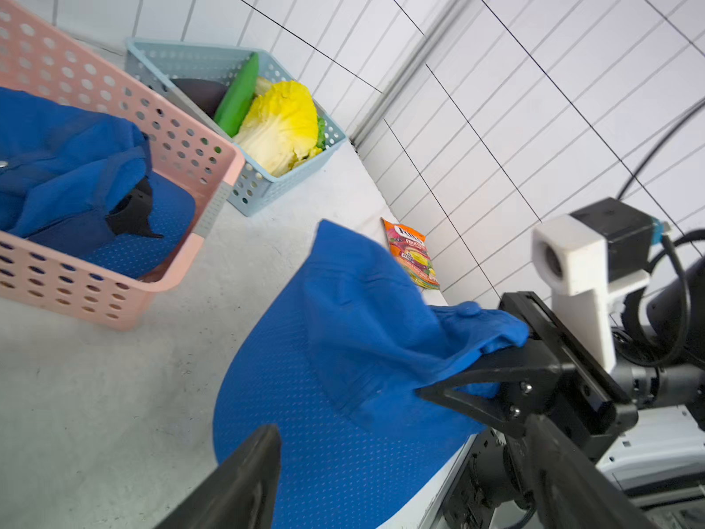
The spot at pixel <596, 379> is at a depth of 14.9 cm.
